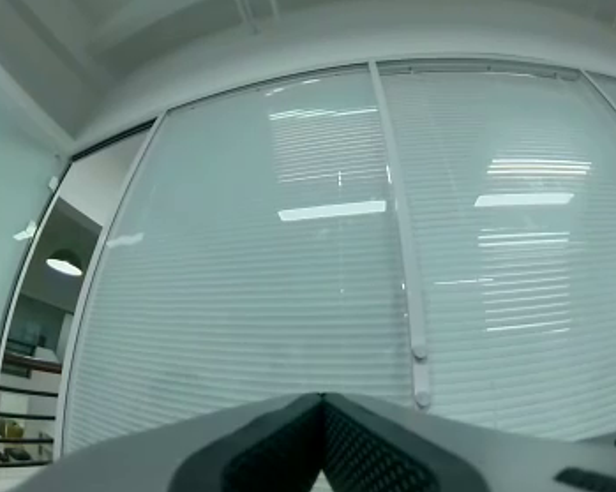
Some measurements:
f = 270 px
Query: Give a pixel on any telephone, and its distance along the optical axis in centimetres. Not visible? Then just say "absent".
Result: absent
